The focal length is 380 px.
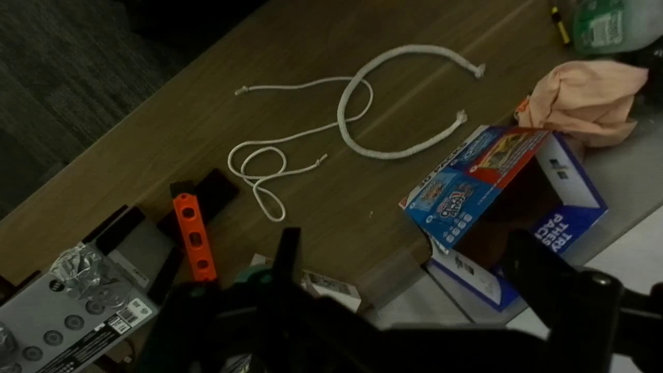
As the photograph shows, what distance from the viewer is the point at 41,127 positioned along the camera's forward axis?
1262 millimetres

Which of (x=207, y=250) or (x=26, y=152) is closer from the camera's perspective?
(x=207, y=250)

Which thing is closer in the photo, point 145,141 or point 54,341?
point 54,341

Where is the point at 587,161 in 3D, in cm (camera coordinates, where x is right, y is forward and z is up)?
(55.1, 82.3, 5.8)

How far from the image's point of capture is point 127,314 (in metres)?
0.54

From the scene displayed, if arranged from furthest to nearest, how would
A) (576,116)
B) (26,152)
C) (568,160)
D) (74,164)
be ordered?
(26,152) > (576,116) > (74,164) > (568,160)

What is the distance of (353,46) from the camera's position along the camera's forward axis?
2.296ft

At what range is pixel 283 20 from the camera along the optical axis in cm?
67.1

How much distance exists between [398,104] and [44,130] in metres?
1.21

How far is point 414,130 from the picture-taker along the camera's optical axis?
0.76 metres

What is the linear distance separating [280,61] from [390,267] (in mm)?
484

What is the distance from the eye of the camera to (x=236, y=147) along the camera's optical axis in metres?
0.71

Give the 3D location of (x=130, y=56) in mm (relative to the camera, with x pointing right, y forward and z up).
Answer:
(-671, 1260, 437)

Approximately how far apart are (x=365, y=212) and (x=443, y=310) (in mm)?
243

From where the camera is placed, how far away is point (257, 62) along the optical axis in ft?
2.23

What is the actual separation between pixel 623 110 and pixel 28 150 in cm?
165.4

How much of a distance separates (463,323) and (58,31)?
143.2 centimetres

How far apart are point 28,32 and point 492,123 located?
4.573ft

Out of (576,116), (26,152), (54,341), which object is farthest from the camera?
(26,152)

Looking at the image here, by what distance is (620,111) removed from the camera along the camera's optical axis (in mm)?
700

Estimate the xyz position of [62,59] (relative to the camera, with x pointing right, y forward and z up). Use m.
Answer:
(-0.874, 1.229, 0.416)

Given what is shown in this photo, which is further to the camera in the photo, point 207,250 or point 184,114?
point 207,250

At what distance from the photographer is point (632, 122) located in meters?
0.72
